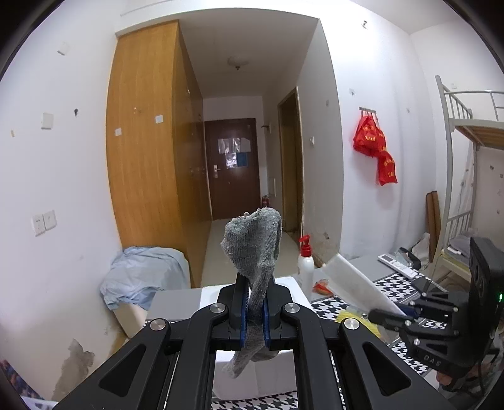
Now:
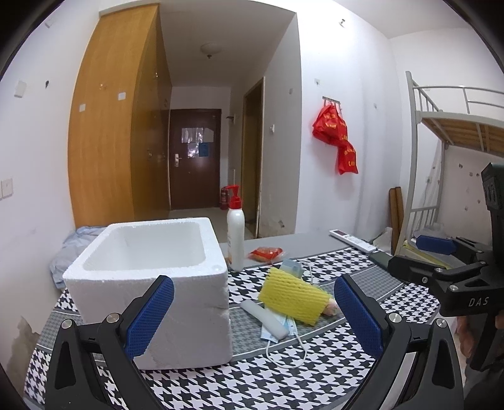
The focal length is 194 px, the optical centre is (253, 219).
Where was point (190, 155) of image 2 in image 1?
[228, 165]
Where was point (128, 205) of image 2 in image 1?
[177, 227]
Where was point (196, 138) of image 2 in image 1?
[233, 148]
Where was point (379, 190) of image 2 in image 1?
[416, 197]
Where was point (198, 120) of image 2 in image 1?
[233, 130]
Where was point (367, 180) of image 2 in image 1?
[405, 188]
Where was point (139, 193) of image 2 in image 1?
[186, 213]
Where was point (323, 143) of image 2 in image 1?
[363, 155]
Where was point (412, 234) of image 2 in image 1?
[448, 242]
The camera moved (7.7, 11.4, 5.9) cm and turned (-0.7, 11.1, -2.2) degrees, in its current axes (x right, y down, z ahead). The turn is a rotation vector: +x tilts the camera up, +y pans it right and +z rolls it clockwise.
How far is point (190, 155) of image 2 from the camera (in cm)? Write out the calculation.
In image 1: (228, 165)
Lens distortion: too large to triangulate
Estimated depth ≈ 355.2 cm
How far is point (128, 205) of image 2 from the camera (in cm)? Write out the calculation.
In image 1: (177, 227)
Lens distortion: too large to triangulate
Estimated depth ≈ 121.3 cm
